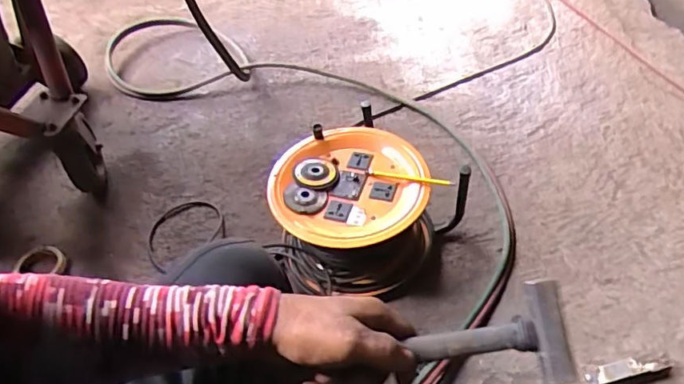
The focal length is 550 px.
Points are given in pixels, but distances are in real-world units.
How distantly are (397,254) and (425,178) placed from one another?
0.16 m

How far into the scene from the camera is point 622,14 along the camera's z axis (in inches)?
63.31

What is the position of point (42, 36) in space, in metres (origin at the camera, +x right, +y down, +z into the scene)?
(-0.623, -0.324, 1.167)

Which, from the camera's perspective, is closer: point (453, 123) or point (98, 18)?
point (453, 123)

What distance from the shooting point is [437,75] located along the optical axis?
1.50 m

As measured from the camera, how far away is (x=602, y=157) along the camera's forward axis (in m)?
1.22

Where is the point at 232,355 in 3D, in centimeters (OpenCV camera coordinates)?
(-8.2, 12.3, 41.1)

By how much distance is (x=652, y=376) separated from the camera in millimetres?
860

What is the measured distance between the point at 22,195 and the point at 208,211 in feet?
1.73

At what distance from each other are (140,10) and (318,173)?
144.2cm

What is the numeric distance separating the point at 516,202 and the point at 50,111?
99.1cm

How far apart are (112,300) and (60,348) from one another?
1.84 inches

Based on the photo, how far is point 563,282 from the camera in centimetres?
101.4

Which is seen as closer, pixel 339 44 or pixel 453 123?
pixel 453 123

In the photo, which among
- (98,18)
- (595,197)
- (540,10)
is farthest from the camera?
(98,18)

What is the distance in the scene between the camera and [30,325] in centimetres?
37.8

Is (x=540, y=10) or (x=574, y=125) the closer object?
(x=574, y=125)

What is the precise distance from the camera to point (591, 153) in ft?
4.04

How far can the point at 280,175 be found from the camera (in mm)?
1020

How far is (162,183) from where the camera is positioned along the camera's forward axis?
4.390ft

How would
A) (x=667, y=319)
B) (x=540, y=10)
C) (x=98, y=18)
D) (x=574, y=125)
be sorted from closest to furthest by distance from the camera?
1. (x=667, y=319)
2. (x=574, y=125)
3. (x=540, y=10)
4. (x=98, y=18)

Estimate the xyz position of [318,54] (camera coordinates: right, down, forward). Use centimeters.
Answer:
(-7.2, -41.6, 167.0)

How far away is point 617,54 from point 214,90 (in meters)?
1.12
